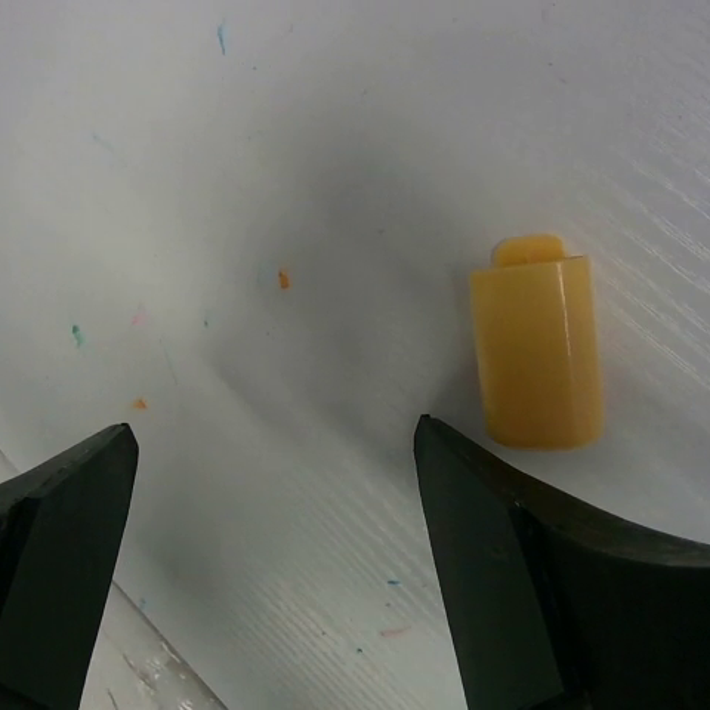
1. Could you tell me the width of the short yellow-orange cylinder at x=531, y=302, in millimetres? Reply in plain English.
That'd be about 24 mm.
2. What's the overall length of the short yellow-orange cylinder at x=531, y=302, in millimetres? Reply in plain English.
Around 46 mm, longest side.
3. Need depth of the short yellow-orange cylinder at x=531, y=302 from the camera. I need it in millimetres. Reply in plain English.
About 117 mm.
